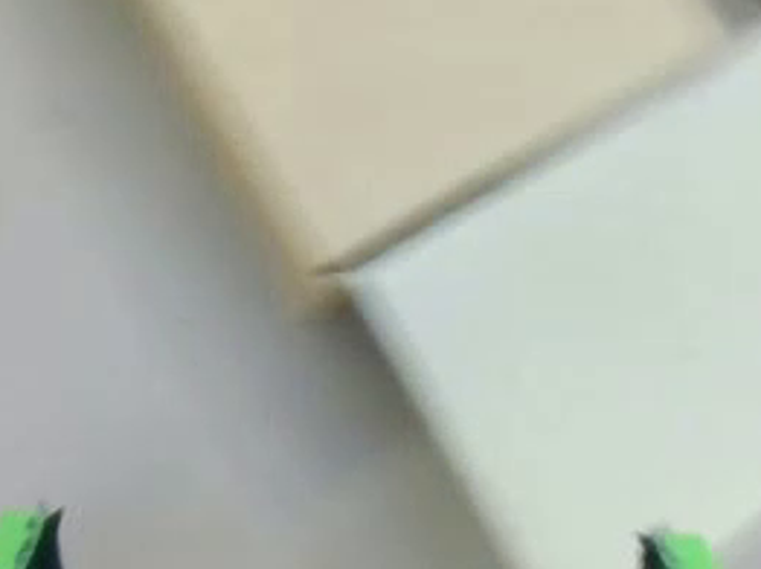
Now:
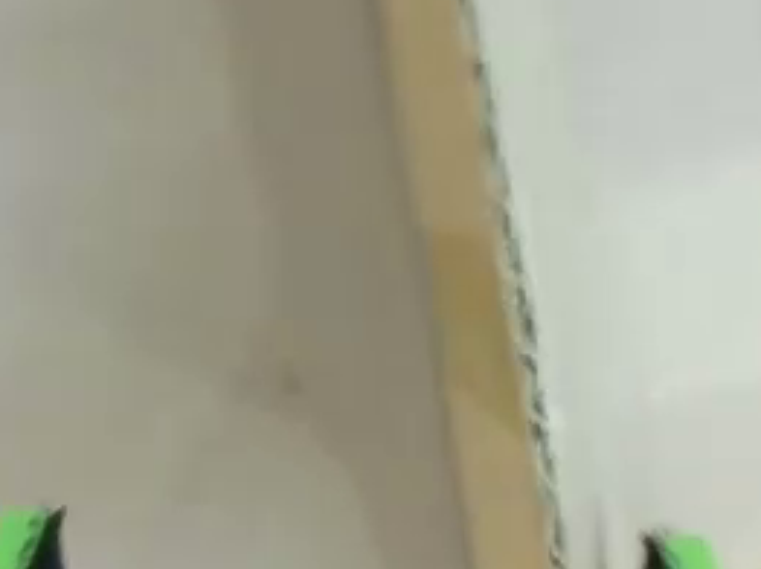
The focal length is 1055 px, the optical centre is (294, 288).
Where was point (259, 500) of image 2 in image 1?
[57, 215]
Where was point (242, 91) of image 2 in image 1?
out of view
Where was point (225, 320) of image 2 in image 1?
out of view
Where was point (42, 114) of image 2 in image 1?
out of view
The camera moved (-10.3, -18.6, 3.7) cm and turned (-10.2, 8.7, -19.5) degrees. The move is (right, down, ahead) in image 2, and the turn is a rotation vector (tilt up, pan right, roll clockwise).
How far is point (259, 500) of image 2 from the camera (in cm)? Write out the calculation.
Same point in image 1: (57, 215)
Lens distortion: small
Corrected for the turn = (57, 215) rotated by (10.2, -8.7, 19.5) degrees = (-53, -94)
Shift in y = -94 − 500 = -594 px
Pixels from centre = -94 − 288 = -382 px
Depth = (focal length × move down − pixels from centre × move ahead) / shift = (1055 × (-18.6) − (-382) × 3.7) / (-594) = (-19623 − (-1413.4)) / (-594) = -18209.6 / (-594) = 30.7 cm
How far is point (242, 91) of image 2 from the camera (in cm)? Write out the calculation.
Same point in image 1: out of view, so can't triangulate
Depth ≈ 29.2 cm
